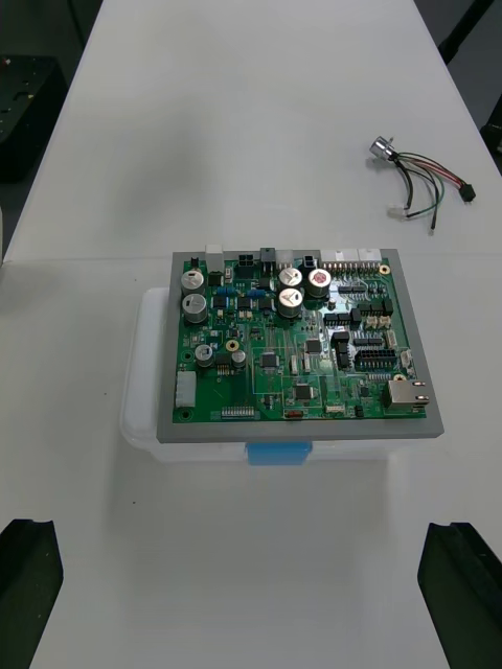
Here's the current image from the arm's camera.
1. How far away from the viewer does the board seen at column 295, row 345 sit?
A: 11.9 in
B: 5.7 in
A
2. The surface at column 31, row 422 closer than 9.2 in to the lens?
A: Yes
B: No
B
3. How far away from the viewer does the surface at column 409, row 204 sit?
A: 8.9 in
B: 23.0 in
C: 5.5 in
D: 14.3 in
B
4. Could you estimate how far the harness seen at column 409, row 189 is from the camera?
A: 23.7 in
B: 44.0 in
A
5. Need depth of the surface at column 482, row 239 from the camera.
A: 43.5 in
B: 21.8 in
C: 86.7 in
B
6. How far from the harness seen at column 409, row 189 is the board seen at column 295, row 345?
A: 24.3 in
B: 16.8 in
C: 11.5 in
B
7. In terms of depth, which comes first from the camera: the surface at column 408, row 206 or the surface at column 207, row 540?
A: the surface at column 408, row 206
B: the surface at column 207, row 540
B
8. distance camera the surface at column 337, row 184
A: 50.5 in
B: 106.2 in
C: 24.0 in
C
